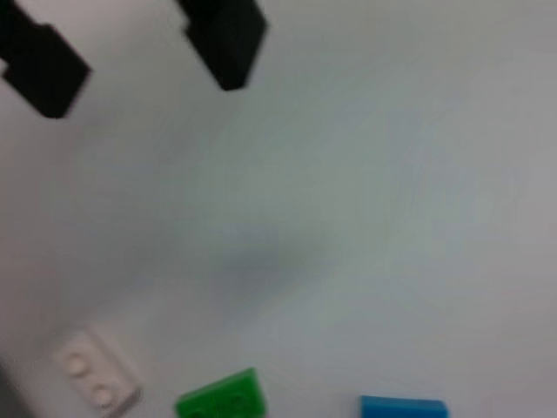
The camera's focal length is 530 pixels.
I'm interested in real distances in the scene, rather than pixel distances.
range the point at (299, 392) to the point at (283, 251) = 2.1 inches
the point at (469, 30) to the point at (520, 327) straight line = 4.4 inches
distance from camera to the point at (299, 392) = 8.1 inches
